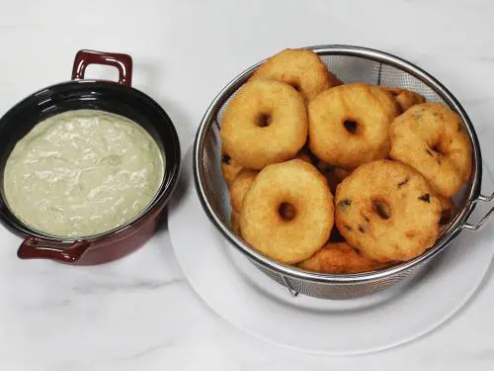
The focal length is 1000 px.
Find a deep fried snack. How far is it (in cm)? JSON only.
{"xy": [387, 211], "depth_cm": 66.6}
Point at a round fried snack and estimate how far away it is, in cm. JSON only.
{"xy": [290, 225], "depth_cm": 67.5}
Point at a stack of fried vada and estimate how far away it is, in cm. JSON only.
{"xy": [339, 166], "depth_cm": 71.0}
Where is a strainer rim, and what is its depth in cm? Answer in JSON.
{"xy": [355, 276], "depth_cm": 65.3}
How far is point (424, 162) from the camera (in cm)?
67.0
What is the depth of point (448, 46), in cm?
88.2
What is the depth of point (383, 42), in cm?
89.4
